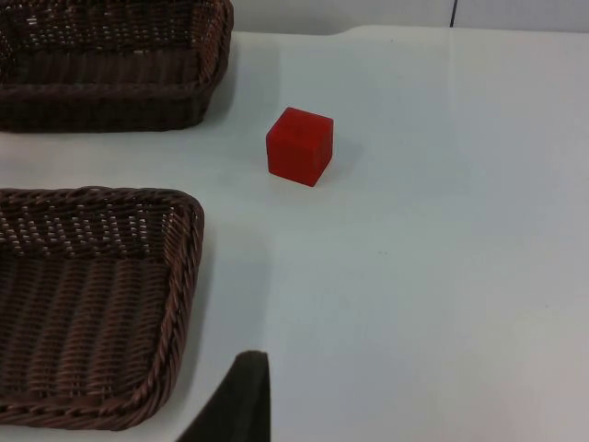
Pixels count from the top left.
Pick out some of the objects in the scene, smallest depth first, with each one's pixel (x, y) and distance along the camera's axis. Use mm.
1. brown wicker basket: [97, 284], 463 mm
2. red cube: [300, 144], 512 mm
3. brown wicker basket: [66, 65], 662 mm

